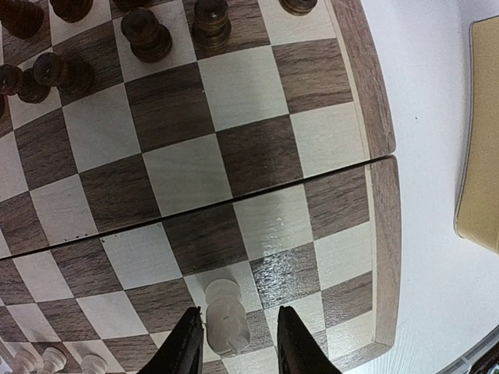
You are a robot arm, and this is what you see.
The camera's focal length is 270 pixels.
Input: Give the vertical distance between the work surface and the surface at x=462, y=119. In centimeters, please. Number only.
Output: 0.0
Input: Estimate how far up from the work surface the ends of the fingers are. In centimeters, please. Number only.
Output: 4.9
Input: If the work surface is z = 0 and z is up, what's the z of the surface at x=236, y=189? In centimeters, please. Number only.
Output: 2.5
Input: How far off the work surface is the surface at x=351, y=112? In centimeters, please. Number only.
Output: 2.5
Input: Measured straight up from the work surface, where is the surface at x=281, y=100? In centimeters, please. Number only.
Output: 2.5
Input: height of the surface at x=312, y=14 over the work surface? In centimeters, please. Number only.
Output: 2.5
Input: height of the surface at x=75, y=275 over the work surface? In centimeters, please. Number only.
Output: 2.5
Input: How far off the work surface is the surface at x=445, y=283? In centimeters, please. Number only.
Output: 0.0
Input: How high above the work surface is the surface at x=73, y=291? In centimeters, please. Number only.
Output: 2.5
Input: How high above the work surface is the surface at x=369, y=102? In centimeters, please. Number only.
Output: 2.5
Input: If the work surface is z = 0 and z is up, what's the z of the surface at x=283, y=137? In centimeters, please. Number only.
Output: 2.5
